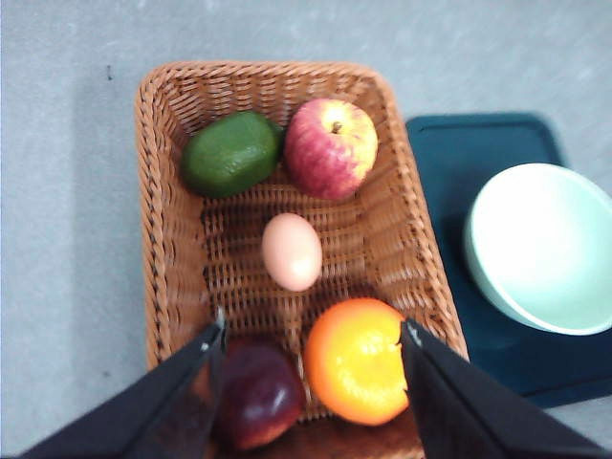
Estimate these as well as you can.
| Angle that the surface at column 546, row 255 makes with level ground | 23 deg |
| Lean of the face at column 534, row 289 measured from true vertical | 65 deg |
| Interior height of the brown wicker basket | 5.4 cm |
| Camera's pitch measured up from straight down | 22 deg |
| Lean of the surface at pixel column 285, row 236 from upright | 68 deg |
